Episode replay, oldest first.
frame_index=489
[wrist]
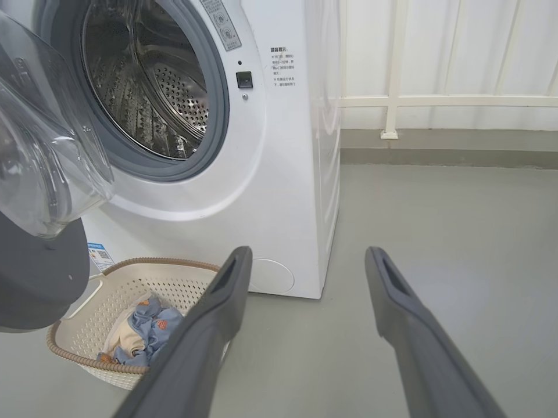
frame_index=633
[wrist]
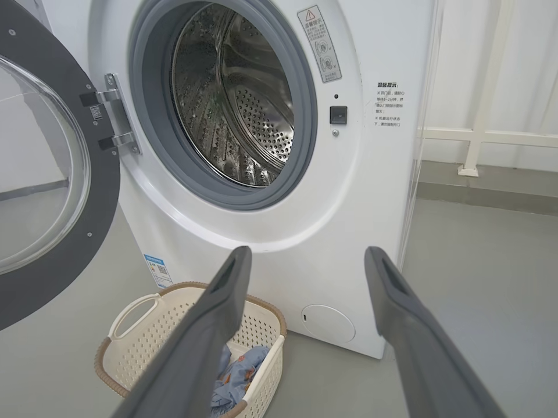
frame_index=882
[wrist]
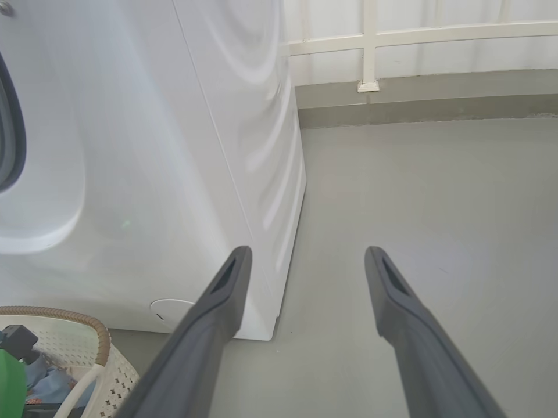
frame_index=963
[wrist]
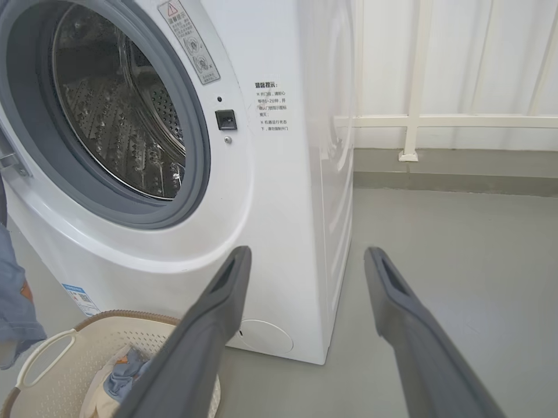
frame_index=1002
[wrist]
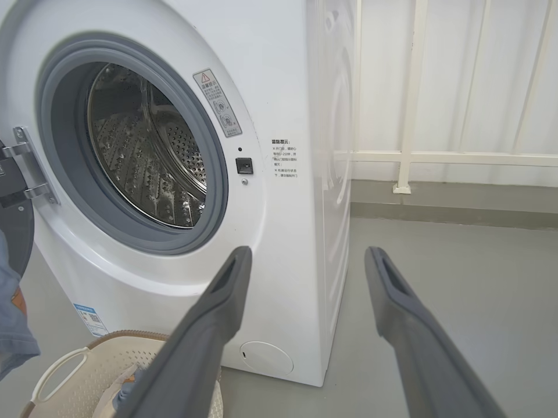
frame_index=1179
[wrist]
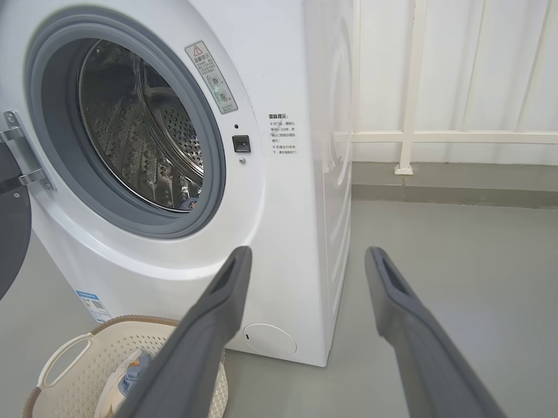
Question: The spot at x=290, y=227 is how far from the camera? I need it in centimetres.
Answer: 38.4cm

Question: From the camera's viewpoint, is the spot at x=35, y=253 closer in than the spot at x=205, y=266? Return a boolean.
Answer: False

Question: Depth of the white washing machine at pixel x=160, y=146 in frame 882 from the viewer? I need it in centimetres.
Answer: 20.4cm

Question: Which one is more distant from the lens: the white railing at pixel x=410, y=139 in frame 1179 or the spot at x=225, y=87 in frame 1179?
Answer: The white railing at pixel x=410, y=139 in frame 1179

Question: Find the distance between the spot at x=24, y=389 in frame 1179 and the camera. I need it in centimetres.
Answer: 60.1cm

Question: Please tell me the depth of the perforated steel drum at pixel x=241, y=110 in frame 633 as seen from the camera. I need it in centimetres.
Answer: 78.5cm

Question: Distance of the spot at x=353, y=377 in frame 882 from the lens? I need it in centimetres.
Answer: 37.1cm

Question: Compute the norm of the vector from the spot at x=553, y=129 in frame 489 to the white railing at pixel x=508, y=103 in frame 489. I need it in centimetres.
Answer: 34.2cm

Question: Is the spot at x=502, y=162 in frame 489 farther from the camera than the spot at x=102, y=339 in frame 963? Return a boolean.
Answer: True

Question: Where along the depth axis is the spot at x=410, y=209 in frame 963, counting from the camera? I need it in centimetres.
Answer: 93.5cm

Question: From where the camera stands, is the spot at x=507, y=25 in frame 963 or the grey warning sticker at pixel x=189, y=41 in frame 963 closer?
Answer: The grey warning sticker at pixel x=189, y=41 in frame 963

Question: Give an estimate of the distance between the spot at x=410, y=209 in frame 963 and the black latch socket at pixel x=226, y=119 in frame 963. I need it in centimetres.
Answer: 79.9cm

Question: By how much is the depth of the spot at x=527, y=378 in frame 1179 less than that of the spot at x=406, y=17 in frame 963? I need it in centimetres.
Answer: 41.2cm

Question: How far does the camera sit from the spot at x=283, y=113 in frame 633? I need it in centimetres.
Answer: 73.4cm

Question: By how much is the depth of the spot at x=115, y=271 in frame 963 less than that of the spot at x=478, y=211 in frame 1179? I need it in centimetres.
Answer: 46.1cm

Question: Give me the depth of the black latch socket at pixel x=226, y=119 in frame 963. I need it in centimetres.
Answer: 31.7cm

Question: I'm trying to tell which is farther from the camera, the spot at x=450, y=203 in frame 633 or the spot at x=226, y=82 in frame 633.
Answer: The spot at x=450, y=203 in frame 633

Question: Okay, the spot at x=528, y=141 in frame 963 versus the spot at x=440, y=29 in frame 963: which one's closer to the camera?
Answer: The spot at x=440, y=29 in frame 963

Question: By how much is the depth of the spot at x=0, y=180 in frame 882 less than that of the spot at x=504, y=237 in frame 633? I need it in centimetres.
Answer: 53.8cm

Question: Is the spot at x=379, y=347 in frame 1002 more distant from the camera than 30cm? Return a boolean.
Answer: True

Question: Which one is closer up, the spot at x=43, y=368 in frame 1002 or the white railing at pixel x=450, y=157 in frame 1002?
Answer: The spot at x=43, y=368 in frame 1002

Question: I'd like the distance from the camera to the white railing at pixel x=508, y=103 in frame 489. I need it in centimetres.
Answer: 99.3cm

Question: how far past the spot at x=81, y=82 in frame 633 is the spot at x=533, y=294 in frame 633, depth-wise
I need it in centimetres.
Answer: 16.8cm

